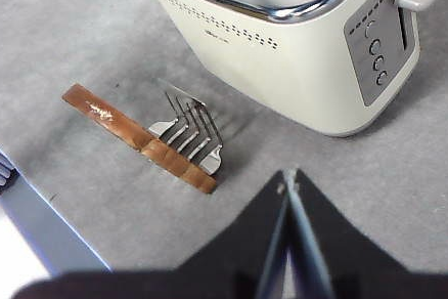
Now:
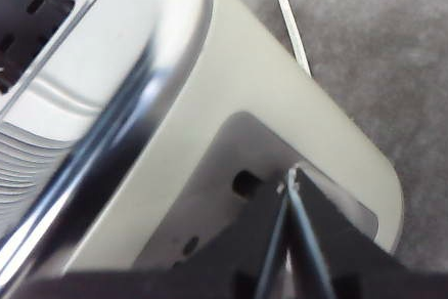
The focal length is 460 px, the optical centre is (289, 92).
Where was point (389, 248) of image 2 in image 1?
[415, 66]
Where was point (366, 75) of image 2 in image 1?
hidden
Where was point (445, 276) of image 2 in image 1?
on the gripper
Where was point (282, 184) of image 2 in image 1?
on the gripper
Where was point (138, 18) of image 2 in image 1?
out of view
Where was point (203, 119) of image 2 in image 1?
out of view
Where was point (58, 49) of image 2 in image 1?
out of view
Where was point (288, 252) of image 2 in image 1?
on the gripper
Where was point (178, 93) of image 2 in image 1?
out of view
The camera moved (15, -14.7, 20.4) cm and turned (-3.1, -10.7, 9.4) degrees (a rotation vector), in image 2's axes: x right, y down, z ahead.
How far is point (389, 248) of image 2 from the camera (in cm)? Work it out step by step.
Match in image 1: (415, 66)
Lens distortion: small
With the camera's turn undone = (415, 66) rotated by (3.1, 10.7, -9.4) degrees = (505, 9)
Parallax in y = 9 - 248 = -239 px
Pixels from centre = 9 - 92 = -83 px
Depth = (focal length × move down - pixels from centre × move ahead) / parallax = (460 × (-14.7) - (-83) × 20.4) / (-239) = (-6762 - (-1693.2)) / (-239) = -5068.8 / (-239) = 21.2 cm
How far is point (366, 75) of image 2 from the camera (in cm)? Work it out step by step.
Match in image 1: hidden, so can't triangulate
Estimated depth ≈ 29.9 cm
